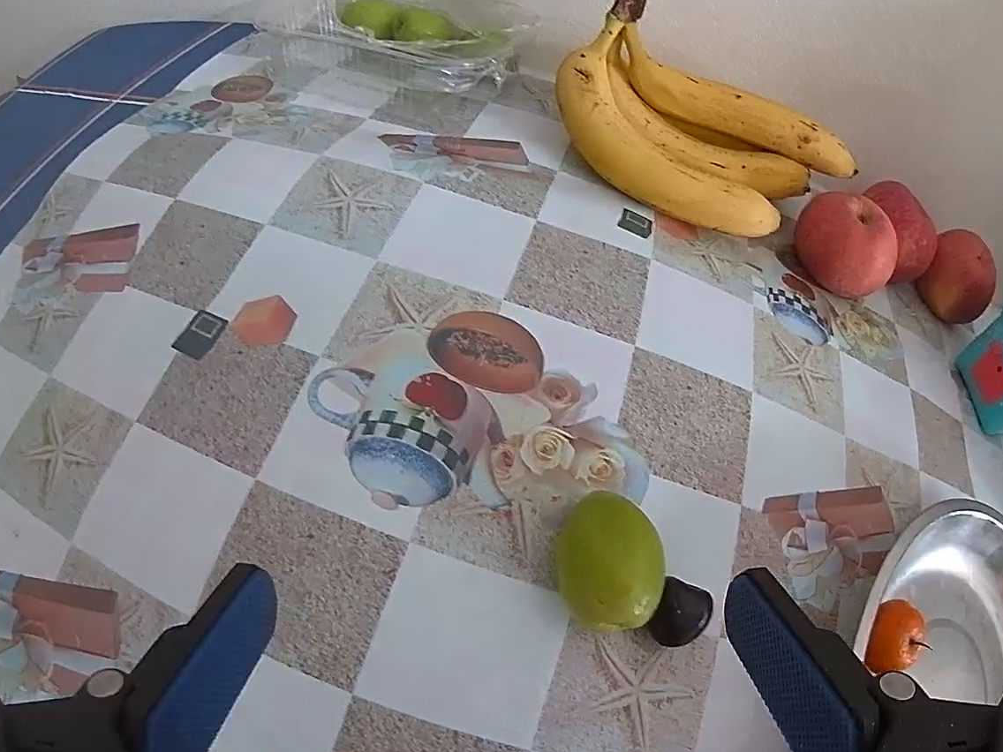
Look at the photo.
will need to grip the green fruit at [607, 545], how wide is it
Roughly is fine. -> 38 mm
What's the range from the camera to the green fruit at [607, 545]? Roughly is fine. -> 179 mm
